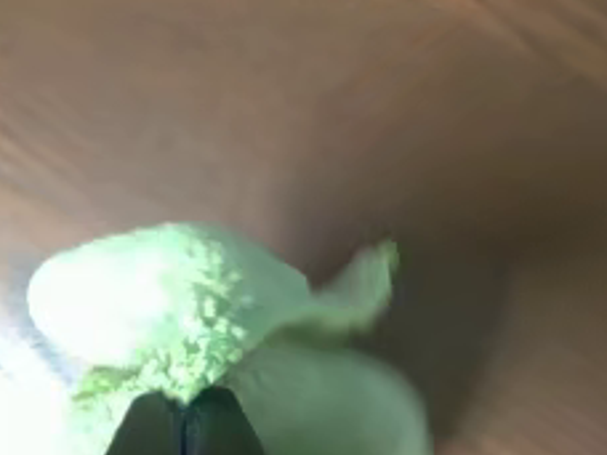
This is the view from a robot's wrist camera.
<question>Find the real distance, not the image one, between the spot at pixel column 81, row 171 and the spot at pixel column 424, row 1.</question>
<answer>19 centimetres</answer>
<question>Find the real distance, not the image one, between the spot at pixel column 22, row 211 and the spot at pixel column 491, row 17.</question>
<answer>25 centimetres</answer>
<question>Find the real distance, not the image one, between the spot at pixel column 70, row 97 and the spot at pixel column 331, row 171.</question>
<answer>14 centimetres</answer>
